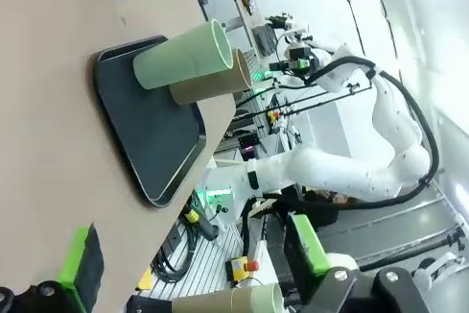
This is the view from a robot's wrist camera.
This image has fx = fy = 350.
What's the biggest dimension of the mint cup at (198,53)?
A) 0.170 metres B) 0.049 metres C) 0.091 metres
A)

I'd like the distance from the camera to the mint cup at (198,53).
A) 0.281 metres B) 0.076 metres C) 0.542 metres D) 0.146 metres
C)

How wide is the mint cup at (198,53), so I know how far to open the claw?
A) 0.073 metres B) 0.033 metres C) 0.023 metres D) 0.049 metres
A)

